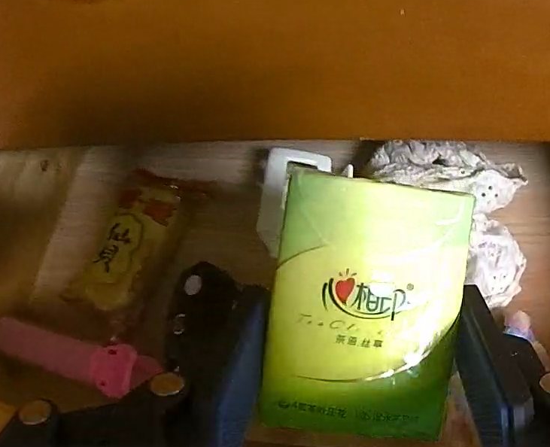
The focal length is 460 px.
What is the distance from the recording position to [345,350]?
0.101m

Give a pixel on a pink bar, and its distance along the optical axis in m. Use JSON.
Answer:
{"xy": [70, 348], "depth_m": 0.203}

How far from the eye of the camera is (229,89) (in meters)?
0.140

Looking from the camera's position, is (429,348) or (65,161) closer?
(429,348)

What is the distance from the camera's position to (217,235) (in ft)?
0.835

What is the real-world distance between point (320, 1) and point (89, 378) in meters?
0.183

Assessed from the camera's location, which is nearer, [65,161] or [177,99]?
[177,99]

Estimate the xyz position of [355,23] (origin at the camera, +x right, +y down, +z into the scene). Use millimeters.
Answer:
(20, -51, 109)

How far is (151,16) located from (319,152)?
0.507 ft

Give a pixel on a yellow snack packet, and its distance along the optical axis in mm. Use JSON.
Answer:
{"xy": [130, 250], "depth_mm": 231}

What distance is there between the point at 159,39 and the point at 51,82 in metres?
0.053

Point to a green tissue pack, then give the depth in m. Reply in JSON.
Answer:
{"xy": [367, 307], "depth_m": 0.101}

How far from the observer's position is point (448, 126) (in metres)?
0.135

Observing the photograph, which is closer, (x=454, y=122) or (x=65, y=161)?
(x=454, y=122)

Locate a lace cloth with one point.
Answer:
(446, 171)

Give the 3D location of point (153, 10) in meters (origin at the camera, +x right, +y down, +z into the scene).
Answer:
(-0.036, -0.057, 0.115)

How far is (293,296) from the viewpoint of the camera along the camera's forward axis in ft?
0.344

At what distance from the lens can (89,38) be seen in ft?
0.415

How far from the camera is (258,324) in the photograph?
106 millimetres

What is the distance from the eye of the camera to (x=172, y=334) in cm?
20.3

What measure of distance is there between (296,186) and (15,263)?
21.1 cm
